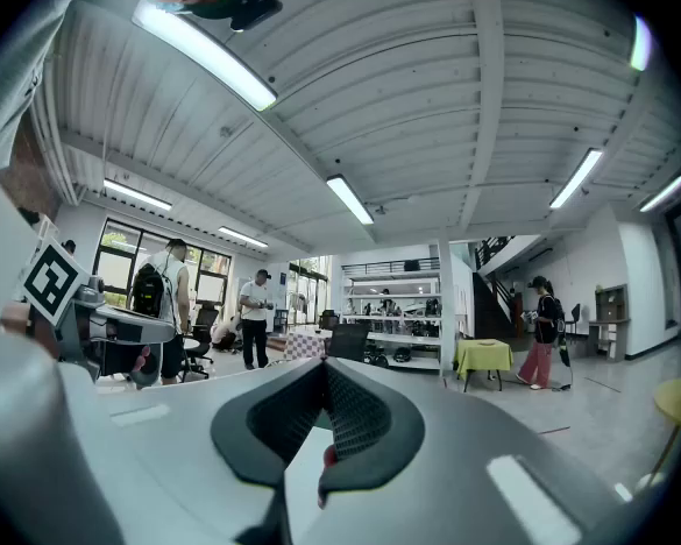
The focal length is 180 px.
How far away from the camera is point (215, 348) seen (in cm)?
338.1

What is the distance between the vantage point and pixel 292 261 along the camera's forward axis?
528.9cm

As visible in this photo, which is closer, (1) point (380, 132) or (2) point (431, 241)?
(1) point (380, 132)

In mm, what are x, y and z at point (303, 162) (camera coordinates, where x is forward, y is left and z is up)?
(1715, 390, 1203)

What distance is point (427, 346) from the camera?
11.298 feet

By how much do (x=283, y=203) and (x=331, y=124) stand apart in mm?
1696

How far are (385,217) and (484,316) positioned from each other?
4483 millimetres

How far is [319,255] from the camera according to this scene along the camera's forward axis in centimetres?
489.8

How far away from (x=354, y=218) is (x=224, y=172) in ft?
7.640

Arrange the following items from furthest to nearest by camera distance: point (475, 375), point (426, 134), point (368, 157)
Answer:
point (475, 375)
point (368, 157)
point (426, 134)

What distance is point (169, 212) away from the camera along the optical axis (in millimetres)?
2798

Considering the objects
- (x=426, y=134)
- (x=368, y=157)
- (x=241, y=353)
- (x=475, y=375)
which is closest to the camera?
(x=426, y=134)

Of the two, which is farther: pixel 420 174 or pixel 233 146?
pixel 420 174

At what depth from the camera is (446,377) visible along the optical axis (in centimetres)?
252.0

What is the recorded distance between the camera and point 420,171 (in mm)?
2074

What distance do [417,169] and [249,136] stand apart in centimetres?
207.2

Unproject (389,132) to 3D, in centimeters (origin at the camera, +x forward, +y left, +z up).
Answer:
(155.0, -53.4, 147.0)

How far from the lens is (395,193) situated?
8.473 ft

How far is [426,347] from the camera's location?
341.9 cm

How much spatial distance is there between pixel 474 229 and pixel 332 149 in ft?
10.716

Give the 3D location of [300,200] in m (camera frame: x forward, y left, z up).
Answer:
(2.814, 0.658, 1.217)

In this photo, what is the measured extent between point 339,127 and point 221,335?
4.494 metres

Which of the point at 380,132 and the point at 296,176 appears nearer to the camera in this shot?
the point at 380,132
